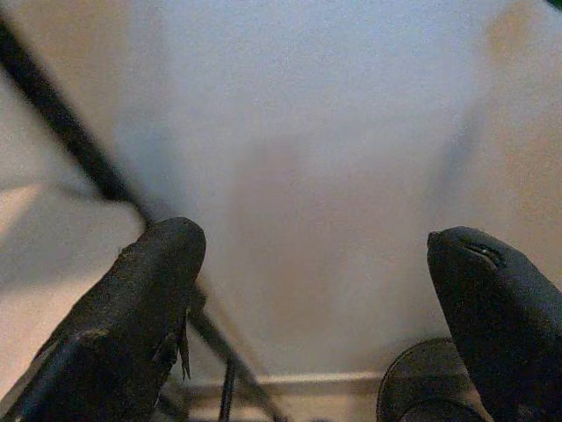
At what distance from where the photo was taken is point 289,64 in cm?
27.9

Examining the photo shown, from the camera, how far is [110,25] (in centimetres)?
25.8

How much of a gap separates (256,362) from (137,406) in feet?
2.383

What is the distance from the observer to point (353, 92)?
0.294m

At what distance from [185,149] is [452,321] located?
0.297 meters

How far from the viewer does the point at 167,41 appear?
26.8 centimetres

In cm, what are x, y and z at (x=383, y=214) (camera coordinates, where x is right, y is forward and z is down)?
(11.2, 40.2, 0.3)

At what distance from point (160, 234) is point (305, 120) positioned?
247 millimetres

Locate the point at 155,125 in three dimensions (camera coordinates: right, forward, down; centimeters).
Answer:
(-11.4, 31.8, -7.7)

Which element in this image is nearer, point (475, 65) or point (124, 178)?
point (475, 65)

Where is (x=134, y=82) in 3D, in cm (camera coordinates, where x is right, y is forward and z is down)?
(-12.2, 28.9, -10.6)

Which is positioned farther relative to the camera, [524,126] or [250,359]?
[250,359]

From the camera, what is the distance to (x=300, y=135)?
32.6 centimetres

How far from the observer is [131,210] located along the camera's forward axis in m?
0.308

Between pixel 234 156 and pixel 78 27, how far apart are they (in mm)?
155

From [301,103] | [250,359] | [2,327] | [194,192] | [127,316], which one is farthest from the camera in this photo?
[250,359]

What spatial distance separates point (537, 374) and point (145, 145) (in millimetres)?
335

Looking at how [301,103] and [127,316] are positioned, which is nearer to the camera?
[127,316]

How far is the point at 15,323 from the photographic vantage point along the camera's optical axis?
0.237 metres

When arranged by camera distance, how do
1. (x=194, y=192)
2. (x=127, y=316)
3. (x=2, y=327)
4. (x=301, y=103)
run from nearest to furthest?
(x=127, y=316), (x=2, y=327), (x=301, y=103), (x=194, y=192)

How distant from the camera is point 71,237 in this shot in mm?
285

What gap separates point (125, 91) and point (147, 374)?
283 mm

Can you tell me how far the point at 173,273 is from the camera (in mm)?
79
